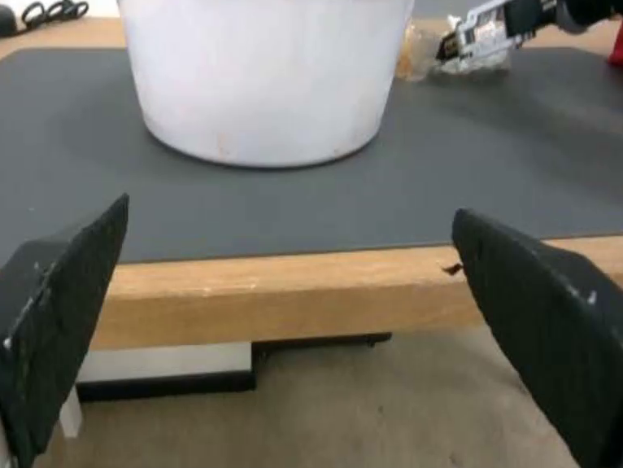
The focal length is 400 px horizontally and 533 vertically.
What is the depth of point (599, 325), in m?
0.072
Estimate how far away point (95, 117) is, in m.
0.322
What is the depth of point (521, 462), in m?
0.963
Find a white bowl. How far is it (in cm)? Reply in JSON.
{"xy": [265, 49], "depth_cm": 21.4}
